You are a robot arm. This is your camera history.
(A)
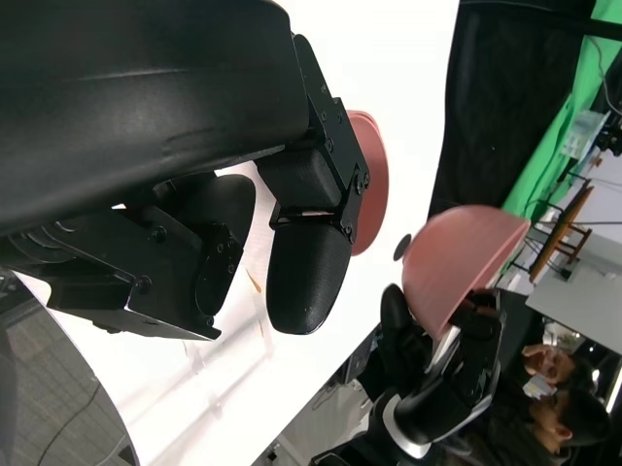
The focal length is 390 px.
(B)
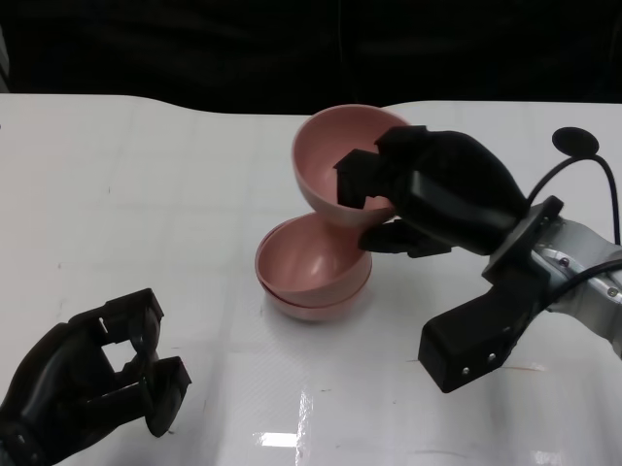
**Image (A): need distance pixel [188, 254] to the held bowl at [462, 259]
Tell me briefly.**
Roughly 22.6 centimetres.

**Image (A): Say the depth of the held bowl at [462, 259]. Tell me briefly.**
About 27.6 centimetres.

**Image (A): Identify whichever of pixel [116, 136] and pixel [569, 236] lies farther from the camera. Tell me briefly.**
I'd go with pixel [569, 236].

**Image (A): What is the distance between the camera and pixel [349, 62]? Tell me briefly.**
Looks like 36.5 centimetres.

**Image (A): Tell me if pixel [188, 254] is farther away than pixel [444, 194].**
No.

